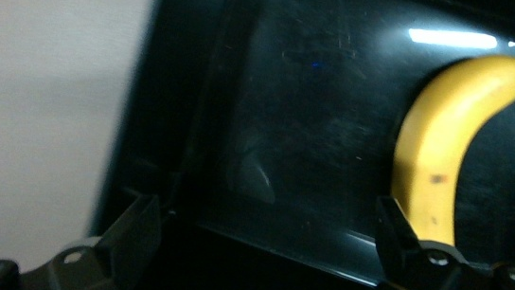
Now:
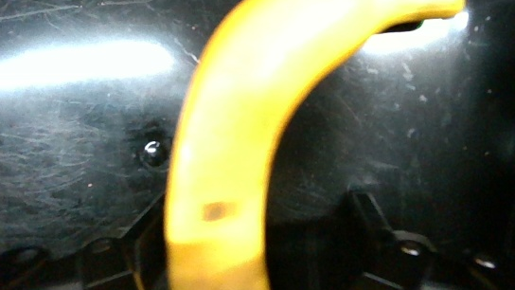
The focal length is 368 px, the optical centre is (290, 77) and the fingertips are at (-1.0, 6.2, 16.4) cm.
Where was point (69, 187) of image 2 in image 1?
[347, 156]
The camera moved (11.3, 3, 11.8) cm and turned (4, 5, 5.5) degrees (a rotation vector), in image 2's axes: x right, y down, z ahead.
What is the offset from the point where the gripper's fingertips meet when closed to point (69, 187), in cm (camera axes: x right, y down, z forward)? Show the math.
Same point in image 1: (347, 156)
Lens distortion: small
Without the rotation = (347, 156) rotated by (-4, -5, -5.5) degrees = (324, 178)
Shift in x = 324 - 69 = 255 px
Pixels from centre = 324 - 290 = 34 px
Depth = (focal length * move right - pixels from centre * move ahead) / shift = (368 * 11.3 - 34 * 11.8) / 255 = (4158.4 - 401.2) / 255 = 3757.2 / 255 = 14.7 cm
Right of the camera = (x - centre x) * depth / focal length = (69 - 290) * 14.7 / 368 = -8.8 cm
Down from the camera = (y - centre y) * depth / focal length = (187 - 77) * 14.7 / 368 = 4.4 cm
Offset = (right, down, depth) - fingertips = (-8.8, 4.4, 14.7) - (-1.0, 6.2, 16.4) = (-7.8, -1.8, -1.7) cm
Between the fingers? no
